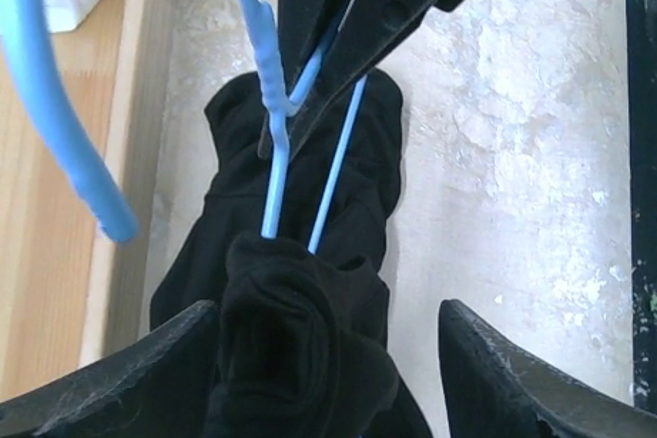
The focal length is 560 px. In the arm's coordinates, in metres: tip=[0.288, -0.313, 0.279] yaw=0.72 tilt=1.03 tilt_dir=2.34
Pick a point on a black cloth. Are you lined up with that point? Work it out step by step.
Black cloth: at (309, 380)
Going straight down, the gripper lands at: (354, 319)
Error right in the picture: about -0.010 m
Error up in the picture: about -0.020 m
Picture right, in the arm's axes = (cos(yaw), sin(yaw)) = (cos(0.72), sin(0.72)) = (0.752, 0.659)
Picture up, in the arm's axes = (-sin(yaw), cos(yaw)) = (-0.659, 0.752)
Move = error right * picture right + error up * picture up = -0.010 * (0.752, 0.659) + (-0.020) * (-0.659, 0.752) = (0.006, -0.022) m
Goal = tip + move = (0.288, -0.313) + (0.006, -0.022) = (0.294, -0.335) m
Length of the move = sqrt(0.006^2 + (-0.022)^2) = 0.023 m
Lined up (within 0.02 m)? 0.023 >= 0.02, so no
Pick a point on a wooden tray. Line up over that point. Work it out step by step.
Wooden tray: at (14, 294)
Going straight down, the gripper lands at: (354, 319)
Error right in the picture: about -0.265 m
Error up in the picture: about 0.020 m
Picture right, in the arm's axes = (cos(yaw), sin(yaw)) = (cos(0.72), sin(0.72)) = (0.752, 0.659)
Picture up, in the arm's axes = (-sin(yaw), cos(yaw)) = (-0.659, 0.752)
Move = error right * picture right + error up * picture up = -0.265 * (0.752, 0.659) + 0.020 * (-0.659, 0.752) = (-0.212, -0.160) m
Goal = tip + move = (0.288, -0.313) + (-0.212, -0.160) = (0.076, -0.473) m
Length of the move = sqrt((-0.212)^2 + (-0.160)^2) = 0.266 m
Lined up before the move (within 0.02 m)? 0.266 >= 0.02, so no
